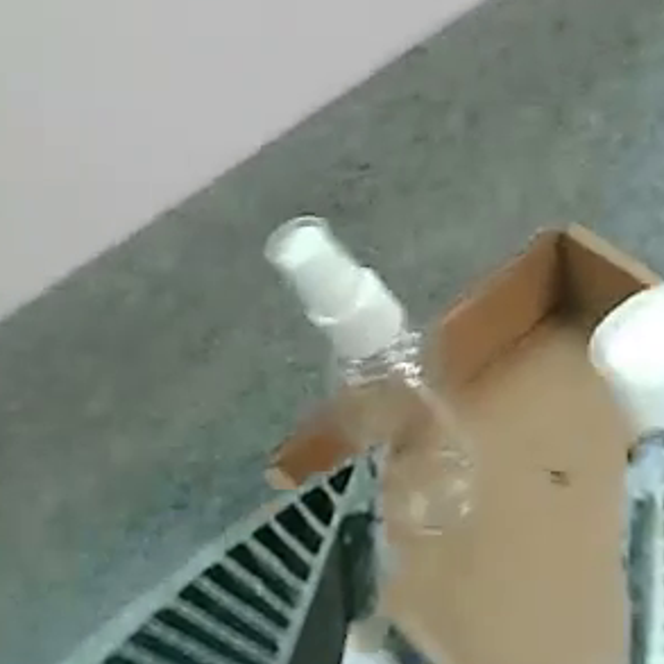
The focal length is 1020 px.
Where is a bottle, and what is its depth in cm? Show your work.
Location: (393, 406)
Edge pixels: (343, 387), (423, 350)
Span in pixels = √((423 − 343)² + (387 − 350)²) = 88 px
Real span ≈ 2.7 cm
Distance = focal length × real span / span in pixels = 1020 × 2.7 / 88 = 31.3 cm
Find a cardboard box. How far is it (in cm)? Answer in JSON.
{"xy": [508, 599], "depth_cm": 35.6}
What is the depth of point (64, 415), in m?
0.454
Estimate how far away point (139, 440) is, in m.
0.437
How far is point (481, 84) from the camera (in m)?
0.522
